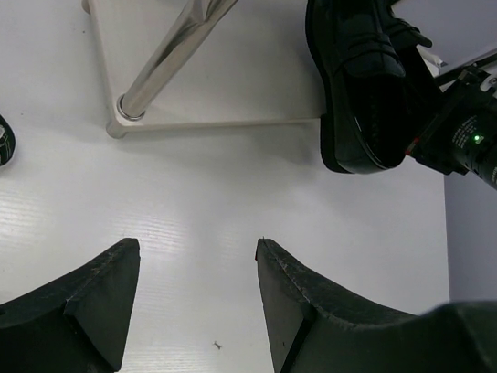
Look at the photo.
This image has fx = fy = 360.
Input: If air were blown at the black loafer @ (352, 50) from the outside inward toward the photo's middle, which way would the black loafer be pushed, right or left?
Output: left
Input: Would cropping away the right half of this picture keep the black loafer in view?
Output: no
